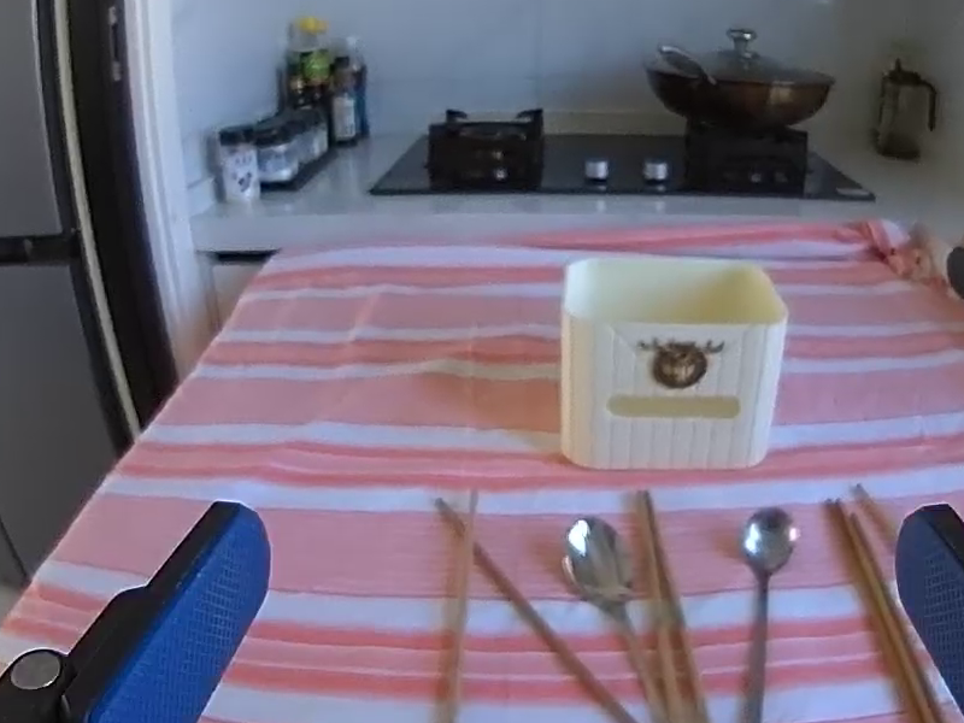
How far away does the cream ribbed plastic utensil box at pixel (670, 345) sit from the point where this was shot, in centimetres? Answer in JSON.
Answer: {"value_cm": 49.9}
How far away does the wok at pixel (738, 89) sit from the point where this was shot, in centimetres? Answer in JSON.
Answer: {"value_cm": 106.0}
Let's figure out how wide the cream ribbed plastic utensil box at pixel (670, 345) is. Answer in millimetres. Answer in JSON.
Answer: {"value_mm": 153}
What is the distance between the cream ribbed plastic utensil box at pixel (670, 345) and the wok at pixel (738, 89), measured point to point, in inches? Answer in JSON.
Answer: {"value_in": 26.7}
